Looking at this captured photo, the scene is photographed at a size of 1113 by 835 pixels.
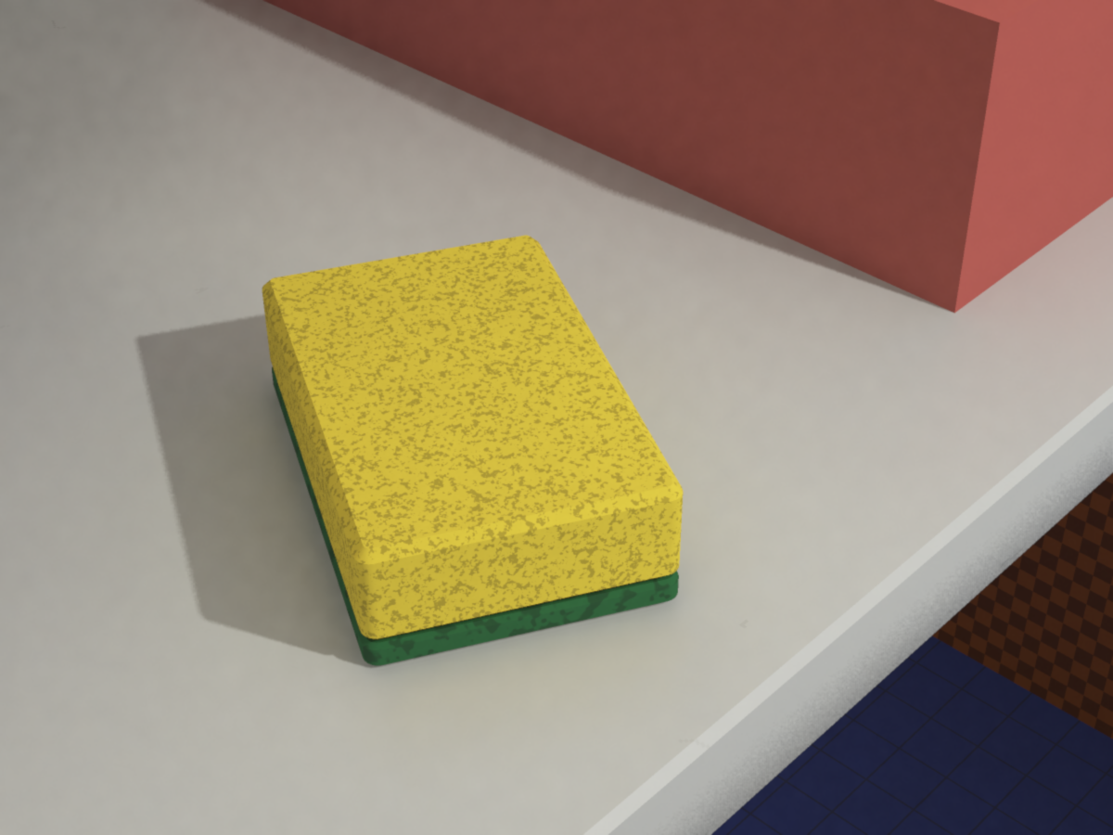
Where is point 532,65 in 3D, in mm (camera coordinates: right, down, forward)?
(-7, -97, 502)

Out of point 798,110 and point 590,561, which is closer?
point 590,561

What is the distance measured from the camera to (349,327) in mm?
383

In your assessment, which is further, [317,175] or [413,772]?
[317,175]

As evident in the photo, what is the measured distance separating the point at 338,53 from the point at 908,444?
237mm

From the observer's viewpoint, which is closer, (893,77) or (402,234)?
(893,77)

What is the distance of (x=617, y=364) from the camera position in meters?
0.421

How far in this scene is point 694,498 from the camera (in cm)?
38.3

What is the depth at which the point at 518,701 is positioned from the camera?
336mm

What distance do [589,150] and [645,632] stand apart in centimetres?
18.8

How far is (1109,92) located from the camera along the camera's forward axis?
450 mm

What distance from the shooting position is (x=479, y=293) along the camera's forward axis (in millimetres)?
393

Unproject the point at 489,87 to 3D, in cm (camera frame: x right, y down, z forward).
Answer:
(-1.9, -9.4, 52.0)

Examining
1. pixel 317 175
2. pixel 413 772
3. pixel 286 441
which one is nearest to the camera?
pixel 413 772

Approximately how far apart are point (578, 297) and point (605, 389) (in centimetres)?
8.1

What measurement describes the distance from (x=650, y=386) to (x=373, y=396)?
77 millimetres

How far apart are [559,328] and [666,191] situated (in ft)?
0.369

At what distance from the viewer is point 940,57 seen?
0.406 meters

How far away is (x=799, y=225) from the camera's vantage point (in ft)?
1.508

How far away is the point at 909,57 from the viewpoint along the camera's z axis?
412 millimetres

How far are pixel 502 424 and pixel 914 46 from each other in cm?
13.5

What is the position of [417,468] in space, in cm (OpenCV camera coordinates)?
(-2.6, 1.0, 34.6)

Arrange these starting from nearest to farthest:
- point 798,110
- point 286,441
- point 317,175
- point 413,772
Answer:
point 413,772 < point 286,441 < point 798,110 < point 317,175
